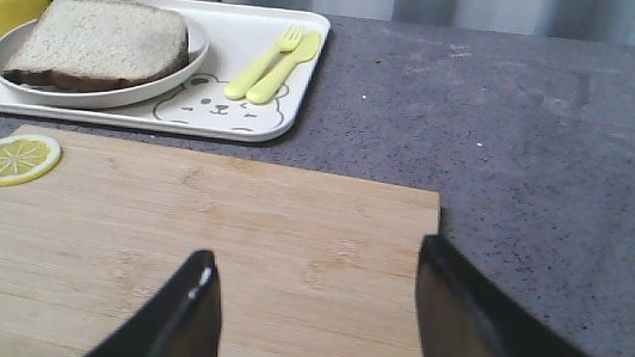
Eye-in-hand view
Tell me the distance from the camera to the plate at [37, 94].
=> about 0.482 meters
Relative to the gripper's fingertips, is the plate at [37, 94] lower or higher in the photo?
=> higher
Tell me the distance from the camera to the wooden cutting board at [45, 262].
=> about 0.346 meters
